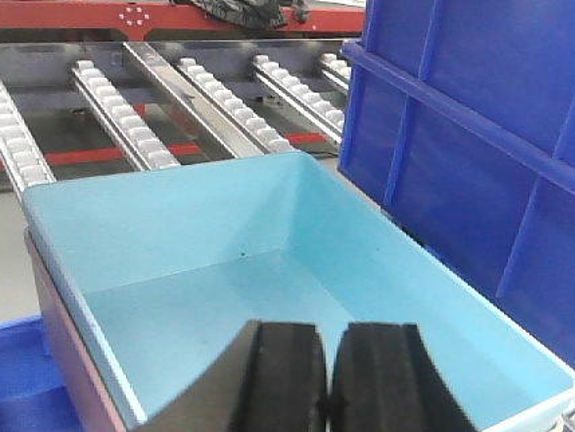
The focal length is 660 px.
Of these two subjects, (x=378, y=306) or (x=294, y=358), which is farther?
(x=378, y=306)

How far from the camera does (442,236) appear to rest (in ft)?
2.370

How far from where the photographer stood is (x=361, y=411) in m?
0.089

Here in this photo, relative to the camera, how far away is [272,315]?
55.9cm

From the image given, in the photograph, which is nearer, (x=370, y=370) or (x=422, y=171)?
(x=370, y=370)

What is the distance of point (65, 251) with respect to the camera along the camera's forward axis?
52.4 cm

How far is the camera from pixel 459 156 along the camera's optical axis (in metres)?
0.671

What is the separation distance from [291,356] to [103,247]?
461 millimetres

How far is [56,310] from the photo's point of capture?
449 mm

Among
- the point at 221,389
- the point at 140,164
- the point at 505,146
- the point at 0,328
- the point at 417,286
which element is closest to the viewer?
the point at 221,389

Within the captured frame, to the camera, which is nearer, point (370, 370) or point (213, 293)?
point (370, 370)

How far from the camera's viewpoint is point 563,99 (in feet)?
1.815

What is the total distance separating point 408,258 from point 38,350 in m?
0.869

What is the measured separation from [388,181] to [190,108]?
0.299 meters

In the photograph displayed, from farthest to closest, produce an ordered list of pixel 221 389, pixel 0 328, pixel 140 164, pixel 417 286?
pixel 0 328 → pixel 140 164 → pixel 417 286 → pixel 221 389

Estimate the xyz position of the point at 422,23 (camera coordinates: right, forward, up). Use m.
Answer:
(0.141, 0.685, 0.200)

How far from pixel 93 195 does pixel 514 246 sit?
1.246ft

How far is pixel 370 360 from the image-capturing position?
10.1cm

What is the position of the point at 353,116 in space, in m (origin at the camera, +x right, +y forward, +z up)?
(0.082, 0.814, 0.123)

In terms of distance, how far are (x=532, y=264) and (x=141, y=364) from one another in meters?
0.365

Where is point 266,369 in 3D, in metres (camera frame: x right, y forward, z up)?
(-0.003, 0.101, -0.023)

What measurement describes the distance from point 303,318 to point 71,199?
0.210 meters

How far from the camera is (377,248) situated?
52.0cm
